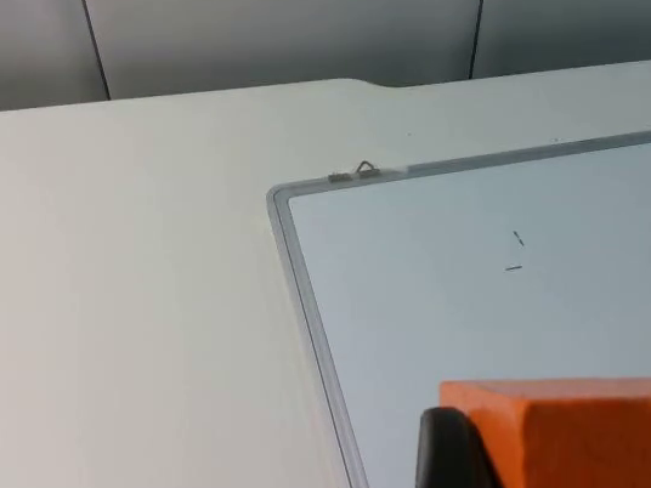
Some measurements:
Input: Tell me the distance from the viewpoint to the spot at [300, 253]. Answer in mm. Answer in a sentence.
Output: It's roughly 579 mm from the lens.
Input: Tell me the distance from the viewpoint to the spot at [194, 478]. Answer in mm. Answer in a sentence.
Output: It's roughly 445 mm from the lens.
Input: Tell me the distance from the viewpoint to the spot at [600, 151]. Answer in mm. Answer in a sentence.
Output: It's roughly 666 mm from the lens.
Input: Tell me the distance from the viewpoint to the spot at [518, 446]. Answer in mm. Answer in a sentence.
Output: It's roughly 97 mm from the lens.
